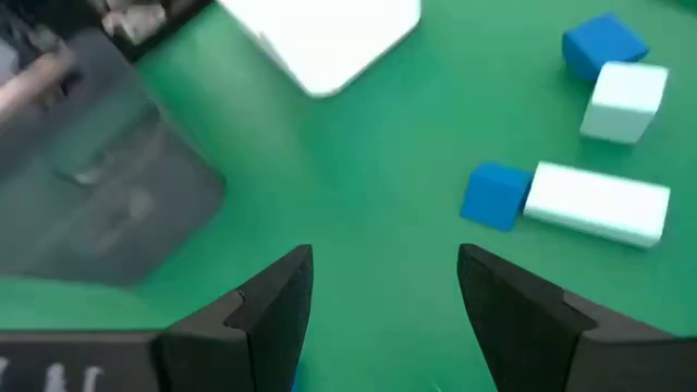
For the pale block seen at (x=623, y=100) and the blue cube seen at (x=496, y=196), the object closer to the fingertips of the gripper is the blue cube.
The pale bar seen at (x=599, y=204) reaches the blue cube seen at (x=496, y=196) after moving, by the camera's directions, 4.4 cm to the left, 0.4 cm up and 2.1 cm forward.
